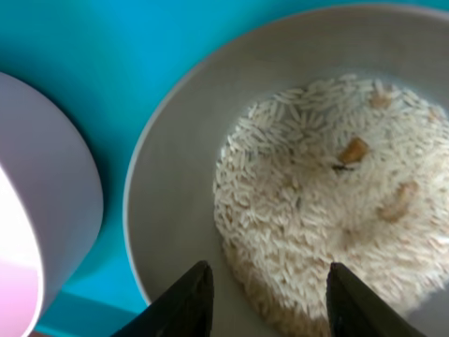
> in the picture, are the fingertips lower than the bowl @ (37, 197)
Yes.
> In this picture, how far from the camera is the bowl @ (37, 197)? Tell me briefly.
93 mm.
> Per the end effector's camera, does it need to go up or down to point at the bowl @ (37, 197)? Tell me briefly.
The answer is up.
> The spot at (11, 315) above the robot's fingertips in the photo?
No.
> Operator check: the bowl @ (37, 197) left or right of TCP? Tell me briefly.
From what I can see, left.
